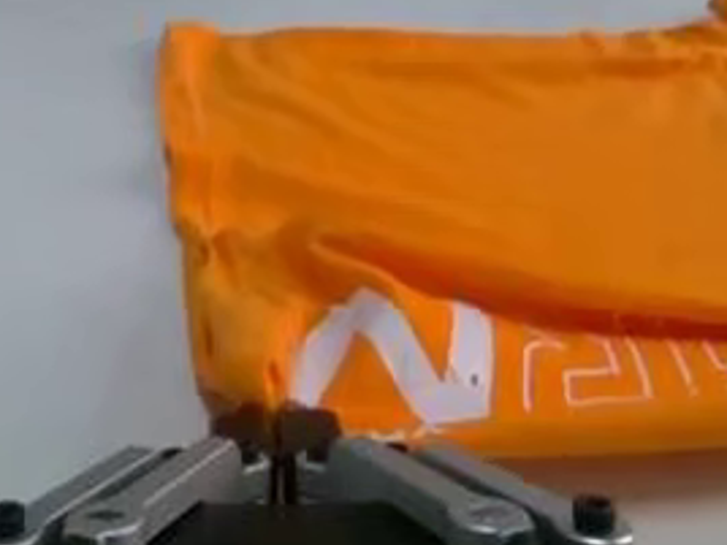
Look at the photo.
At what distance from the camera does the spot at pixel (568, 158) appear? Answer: Around 40.4 cm.
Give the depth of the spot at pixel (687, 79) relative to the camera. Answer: 48.0 cm or so.
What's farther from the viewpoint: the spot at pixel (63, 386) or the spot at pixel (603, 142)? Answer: Probably the spot at pixel (603, 142).
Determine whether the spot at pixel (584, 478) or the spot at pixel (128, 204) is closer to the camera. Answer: The spot at pixel (584, 478), by the look of it.
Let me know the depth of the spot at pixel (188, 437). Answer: Maybe 26.1 cm.
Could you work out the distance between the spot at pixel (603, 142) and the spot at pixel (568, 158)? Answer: roughly 2.7 cm
